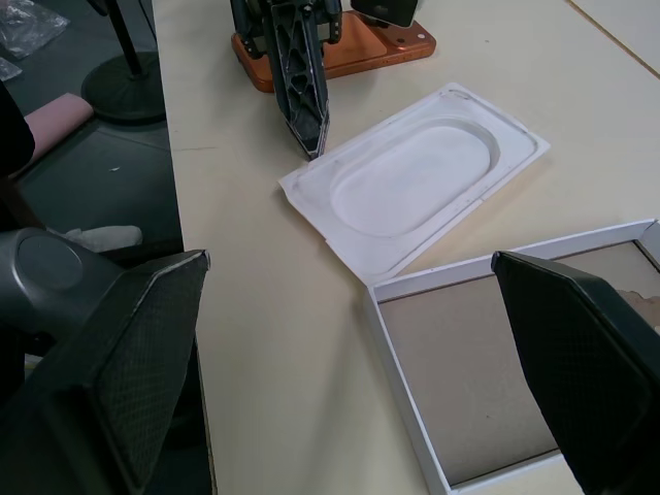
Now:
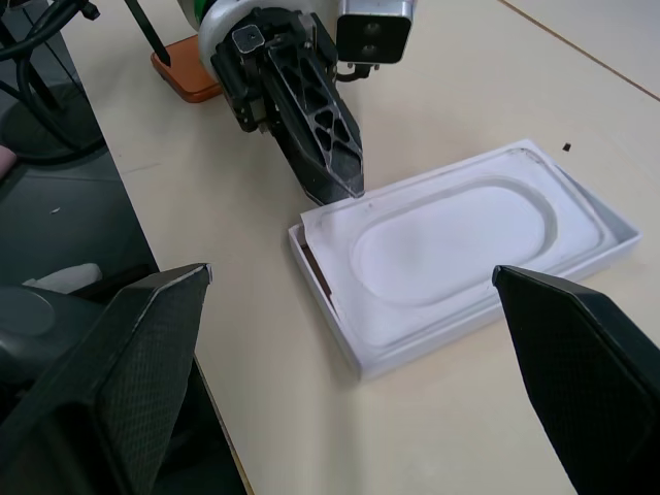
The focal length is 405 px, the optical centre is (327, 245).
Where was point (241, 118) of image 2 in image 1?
moved
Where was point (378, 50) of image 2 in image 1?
moved
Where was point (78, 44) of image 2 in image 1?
[165, 14]
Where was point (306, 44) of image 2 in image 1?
moved
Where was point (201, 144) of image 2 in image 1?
[259, 136]
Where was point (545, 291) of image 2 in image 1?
on the gripper
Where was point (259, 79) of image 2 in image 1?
moved
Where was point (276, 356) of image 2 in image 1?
[284, 385]
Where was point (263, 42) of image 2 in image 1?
moved
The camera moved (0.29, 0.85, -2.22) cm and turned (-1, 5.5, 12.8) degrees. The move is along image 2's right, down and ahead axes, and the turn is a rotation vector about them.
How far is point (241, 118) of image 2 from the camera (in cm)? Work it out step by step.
In image 1: it moved, so can't triangulate
Depth ≈ 19.9 cm
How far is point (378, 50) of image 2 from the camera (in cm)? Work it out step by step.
In image 1: it moved, so can't triangulate
Depth ≈ 18.6 cm
